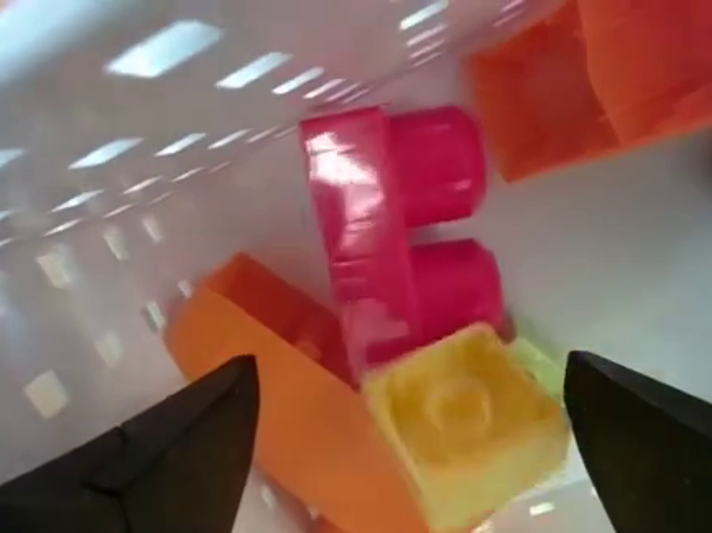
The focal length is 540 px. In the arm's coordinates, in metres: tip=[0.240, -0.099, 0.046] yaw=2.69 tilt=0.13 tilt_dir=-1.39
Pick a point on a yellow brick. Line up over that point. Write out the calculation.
Yellow brick: at (467, 430)
Spot straight below the gripper: (425, 386)
Gap right in the image ≈ 0.008 m
Gap up in the image ≈ -0.007 m
Image right, in the arm's axes = (cos(yaw), sin(yaw)) = (cos(2.69), sin(2.69)) = (-0.900, 0.436)
Image up, in the arm's axes = (-sin(yaw), cos(yaw)) = (-0.436, -0.900)
Move = gap right × image right + gap up × image up = 0.008 × (-0.900, 0.436) + (-0.007) × (-0.436, -0.900) = (-0.004, 0.010) m
Goal = tip + move = (0.240, -0.099) + (-0.004, 0.010) = (0.236, -0.089) m
Length of the move = √((-0.004)² + 0.010²) = 0.011 m
Lined up already (within 0.02 m)? 0.011 < 0.02, so yes
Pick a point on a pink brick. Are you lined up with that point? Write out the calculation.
Pink brick: at (393, 232)
Spot straight below the gripper: (425, 386)
Gap right in the image ≈ -0.008 m
Gap up in the image ≈ 0.030 m
Image right, in the arm's axes = (cos(yaw), sin(yaw)) = (cos(2.69), sin(2.69)) = (-0.900, 0.436)
Image up, in the arm's axes = (-sin(yaw), cos(yaw)) = (-0.436, -0.900)
Move = gap right × image right + gap up × image up = -0.008 × (-0.900, 0.436) + 0.030 × (-0.436, -0.900) = (-0.006, -0.030) m
Goal = tip + move = (0.240, -0.099) + (-0.006, -0.030) = (0.234, -0.129) m
Length of the move = √((-0.006)² + (-0.030)²) = 0.031 m
Lined up (within 0.02 m)? 0.031 ≥ 0.02, so no
